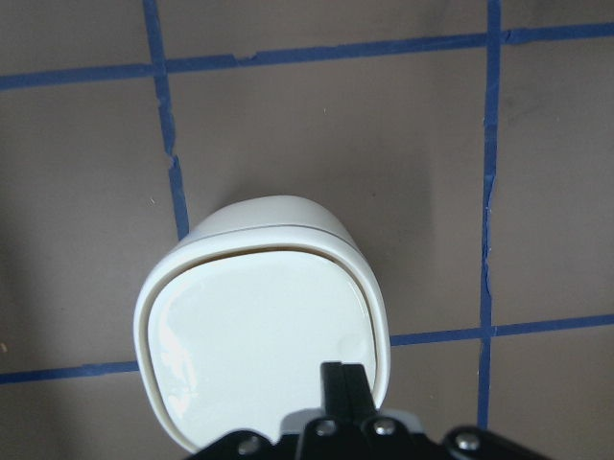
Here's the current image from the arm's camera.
The camera sees the spot at <287, 303> at a depth of twenty-two centimetres.
The range from the camera to the spot at <440, 431> is forty-one centimetres.
The spot at <438, 218> lies at roughly thirty-five centimetres from the camera.
Looking through the camera, the spot at <103, 385> is about thirty-eight centimetres away.
The spot at <438, 218> and the spot at <287, 303> are eighteen centimetres apart.
The spot at <398, 188> lies at roughly thirty-five centimetres from the camera.
The depth at the spot at <79, 370> is thirty-eight centimetres.
Seen from the camera, the spot at <8, 290> lies at a depth of thirty-five centimetres.
